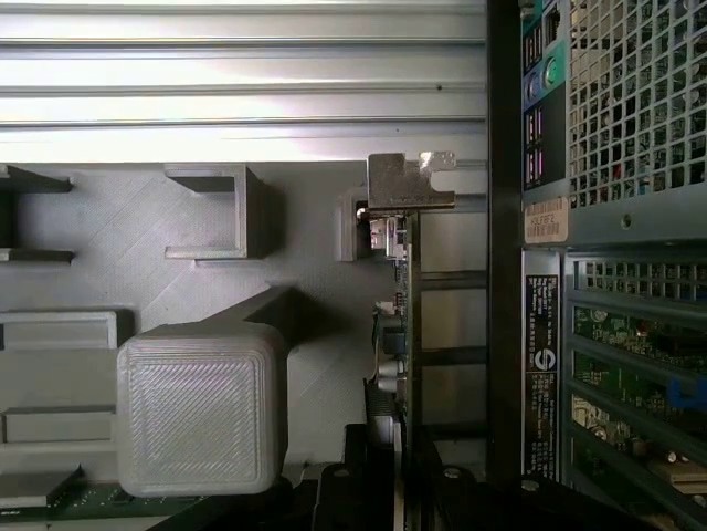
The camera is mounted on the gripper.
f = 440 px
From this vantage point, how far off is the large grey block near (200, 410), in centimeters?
7.7 centimeters

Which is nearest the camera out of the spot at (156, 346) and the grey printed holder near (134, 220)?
the spot at (156, 346)

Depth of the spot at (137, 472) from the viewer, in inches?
3.0 inches

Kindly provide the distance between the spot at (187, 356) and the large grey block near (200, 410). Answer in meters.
0.010 meters

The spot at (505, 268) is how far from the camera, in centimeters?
20.9 centimeters

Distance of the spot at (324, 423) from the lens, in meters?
0.216 meters

